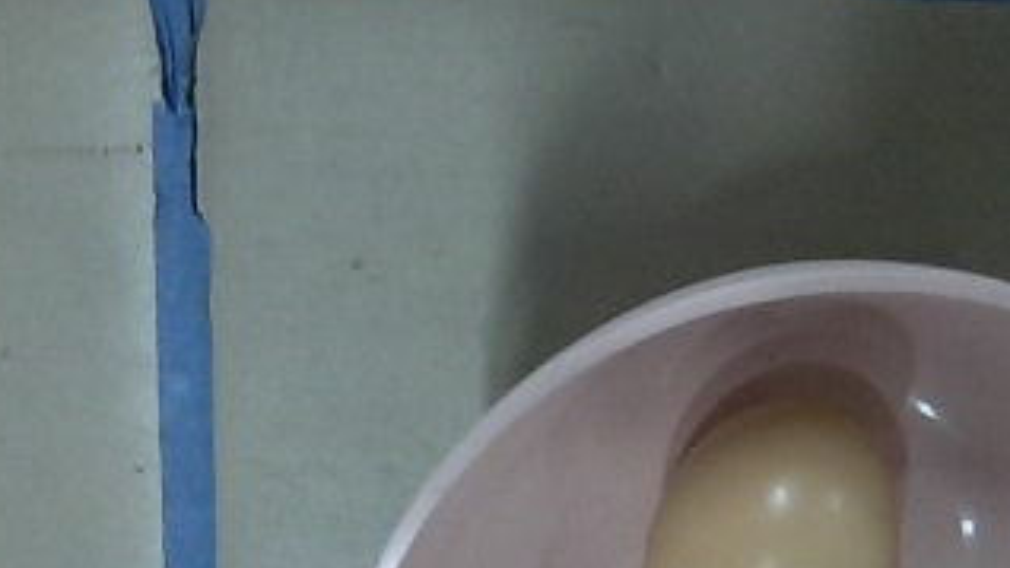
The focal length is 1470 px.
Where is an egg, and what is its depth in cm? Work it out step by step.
Position in the image: (776, 525)
Edge pixels: (646, 563), (894, 563)
Size in the image = 894 - 646 = 248 px
Real size ≈ 4.3 cm
Distance from the camera = focal length × real size / size in the image = 1470 × 4.3 / 248 = 25.5 cm
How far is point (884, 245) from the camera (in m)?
0.27
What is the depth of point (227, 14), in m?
0.25
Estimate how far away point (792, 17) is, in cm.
25.6
